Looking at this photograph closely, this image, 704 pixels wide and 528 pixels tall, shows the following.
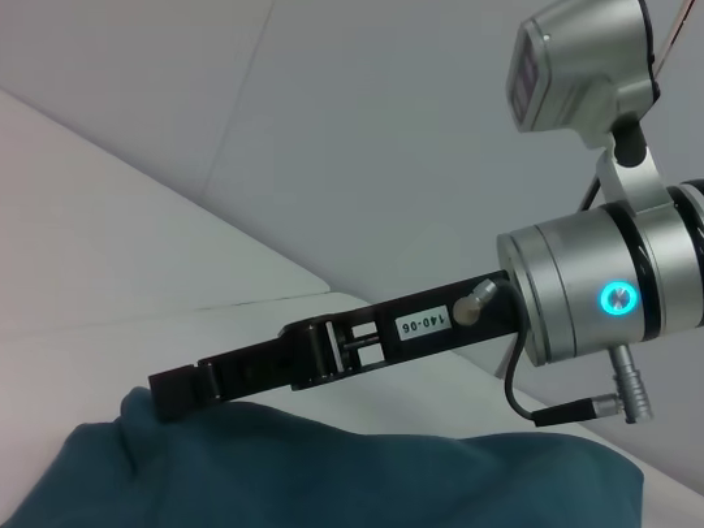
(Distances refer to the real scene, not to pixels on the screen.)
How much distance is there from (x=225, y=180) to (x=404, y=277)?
0.241 metres

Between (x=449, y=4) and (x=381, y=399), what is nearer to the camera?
(x=381, y=399)

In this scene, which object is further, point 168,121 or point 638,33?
point 168,121

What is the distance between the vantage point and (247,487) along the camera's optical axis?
34.9 centimetres

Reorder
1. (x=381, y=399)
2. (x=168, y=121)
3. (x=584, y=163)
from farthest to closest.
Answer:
(x=168, y=121)
(x=584, y=163)
(x=381, y=399)

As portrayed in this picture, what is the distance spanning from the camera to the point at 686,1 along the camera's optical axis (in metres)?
0.672

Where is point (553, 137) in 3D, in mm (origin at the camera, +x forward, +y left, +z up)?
(724, -183, 115)

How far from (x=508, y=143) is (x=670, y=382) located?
25.7 centimetres

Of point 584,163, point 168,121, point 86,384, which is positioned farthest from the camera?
point 168,121

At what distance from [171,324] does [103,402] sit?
13.8 cm

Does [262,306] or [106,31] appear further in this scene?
[106,31]

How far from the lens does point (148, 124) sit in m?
0.932

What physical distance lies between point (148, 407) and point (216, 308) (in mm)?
249

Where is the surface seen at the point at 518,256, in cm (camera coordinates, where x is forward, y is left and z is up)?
(34.3, -7.2, 0.3)

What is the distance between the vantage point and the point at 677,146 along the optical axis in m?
0.680

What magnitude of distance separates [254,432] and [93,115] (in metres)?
0.690

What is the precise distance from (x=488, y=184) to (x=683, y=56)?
7.70 inches

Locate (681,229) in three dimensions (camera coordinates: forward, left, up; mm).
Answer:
(327, -134, 14)

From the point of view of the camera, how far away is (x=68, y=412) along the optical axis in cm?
39.1

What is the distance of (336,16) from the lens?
2.684 feet

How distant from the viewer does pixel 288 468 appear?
1.216ft

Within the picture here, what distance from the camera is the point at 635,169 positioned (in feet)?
1.102

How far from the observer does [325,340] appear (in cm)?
34.5
